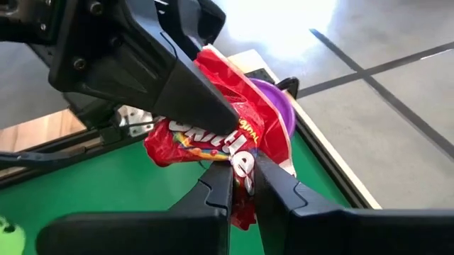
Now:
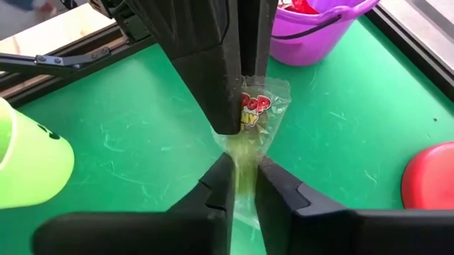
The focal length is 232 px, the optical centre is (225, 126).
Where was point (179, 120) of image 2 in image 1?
hidden
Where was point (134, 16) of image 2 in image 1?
[108, 127]
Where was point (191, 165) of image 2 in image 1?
out of view
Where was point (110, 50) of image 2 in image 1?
[86, 149]
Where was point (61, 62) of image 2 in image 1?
[41, 158]
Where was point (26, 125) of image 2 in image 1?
out of view
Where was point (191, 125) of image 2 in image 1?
hidden
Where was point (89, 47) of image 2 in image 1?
[71, 144]
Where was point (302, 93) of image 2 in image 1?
hidden
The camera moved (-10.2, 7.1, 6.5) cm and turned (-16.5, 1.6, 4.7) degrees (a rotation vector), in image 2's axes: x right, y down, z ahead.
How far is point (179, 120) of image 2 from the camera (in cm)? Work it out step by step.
In image 1: hidden, so can't triangulate
Estimated depth ≈ 36.6 cm
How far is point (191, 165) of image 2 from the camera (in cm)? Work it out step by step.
In image 1: out of view, so can't triangulate
Estimated depth ≈ 33.8 cm
